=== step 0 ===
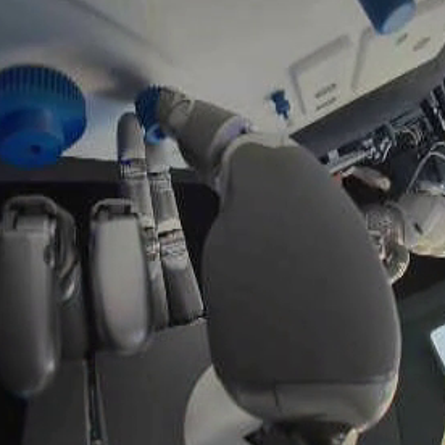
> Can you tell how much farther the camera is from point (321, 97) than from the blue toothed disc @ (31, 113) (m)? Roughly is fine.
0.13 m.
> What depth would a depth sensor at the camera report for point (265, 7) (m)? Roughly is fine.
0.08 m.
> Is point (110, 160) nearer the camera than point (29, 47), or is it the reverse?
Point (29, 47).
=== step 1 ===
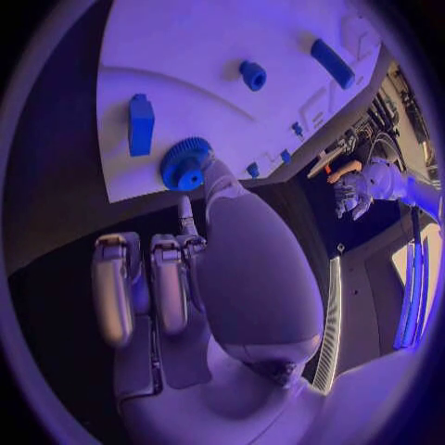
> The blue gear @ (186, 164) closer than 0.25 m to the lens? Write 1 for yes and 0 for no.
1
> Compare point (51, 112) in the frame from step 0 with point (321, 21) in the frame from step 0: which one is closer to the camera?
Point (51, 112) in the frame from step 0.
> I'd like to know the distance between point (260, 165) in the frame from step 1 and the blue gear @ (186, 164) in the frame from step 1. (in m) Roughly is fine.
0.20 m.
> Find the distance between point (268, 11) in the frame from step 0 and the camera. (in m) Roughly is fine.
0.08 m.
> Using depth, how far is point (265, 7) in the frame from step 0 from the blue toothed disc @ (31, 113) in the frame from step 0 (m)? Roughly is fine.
0.12 m.
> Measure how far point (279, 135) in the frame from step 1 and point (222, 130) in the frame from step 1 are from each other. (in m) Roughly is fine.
0.13 m.
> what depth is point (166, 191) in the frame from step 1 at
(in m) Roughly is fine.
0.17 m.
